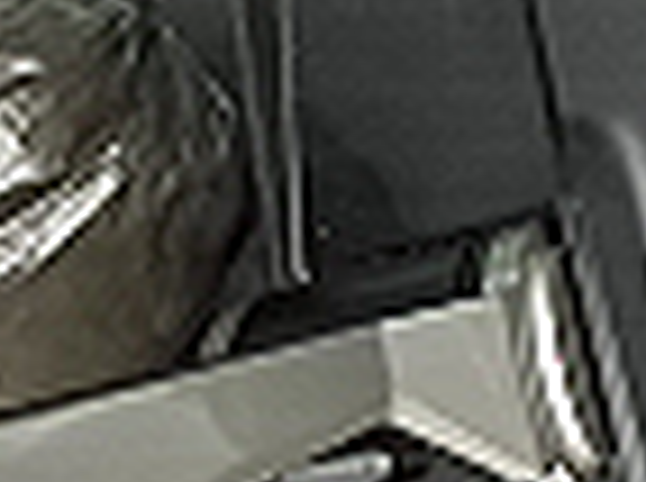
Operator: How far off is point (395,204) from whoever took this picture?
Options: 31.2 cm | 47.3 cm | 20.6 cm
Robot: 47.3 cm
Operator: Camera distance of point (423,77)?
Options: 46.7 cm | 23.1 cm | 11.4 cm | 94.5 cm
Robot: 46.7 cm
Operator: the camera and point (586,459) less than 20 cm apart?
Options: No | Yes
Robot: No
